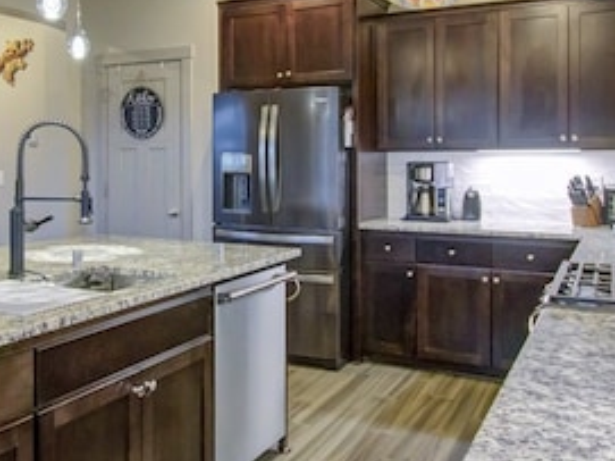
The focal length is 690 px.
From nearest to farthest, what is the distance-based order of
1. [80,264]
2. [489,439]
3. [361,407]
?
1. [489,439]
2. [80,264]
3. [361,407]

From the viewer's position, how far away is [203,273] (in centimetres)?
248

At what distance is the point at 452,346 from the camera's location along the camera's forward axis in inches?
173

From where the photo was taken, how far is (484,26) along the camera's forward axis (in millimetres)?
4376

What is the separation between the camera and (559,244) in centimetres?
411

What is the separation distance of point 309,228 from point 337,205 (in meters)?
0.23

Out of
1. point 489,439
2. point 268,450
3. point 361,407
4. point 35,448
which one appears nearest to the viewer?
point 489,439

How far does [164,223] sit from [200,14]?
5.05 ft

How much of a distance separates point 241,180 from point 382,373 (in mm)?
1508

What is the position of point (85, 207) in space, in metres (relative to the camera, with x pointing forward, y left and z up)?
(2.36, 0.79, 0.08)

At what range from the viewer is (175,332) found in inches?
92.0

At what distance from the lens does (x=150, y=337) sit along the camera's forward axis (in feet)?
7.22

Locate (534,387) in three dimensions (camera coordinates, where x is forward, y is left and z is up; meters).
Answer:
(1.33, -0.39, -0.27)

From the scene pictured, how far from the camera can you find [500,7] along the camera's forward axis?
4.33m

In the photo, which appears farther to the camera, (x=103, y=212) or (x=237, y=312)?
(x=103, y=212)

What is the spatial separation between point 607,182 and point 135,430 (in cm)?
349

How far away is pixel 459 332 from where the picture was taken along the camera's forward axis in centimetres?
438

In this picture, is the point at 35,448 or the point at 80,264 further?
the point at 80,264

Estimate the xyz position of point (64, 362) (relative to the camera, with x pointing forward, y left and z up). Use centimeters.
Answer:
(184, 66, -36)

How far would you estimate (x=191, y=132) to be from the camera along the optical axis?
4.84 m

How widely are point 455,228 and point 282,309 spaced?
5.55 ft

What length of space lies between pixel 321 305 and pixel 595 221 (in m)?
1.75

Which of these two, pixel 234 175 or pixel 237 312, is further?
pixel 234 175
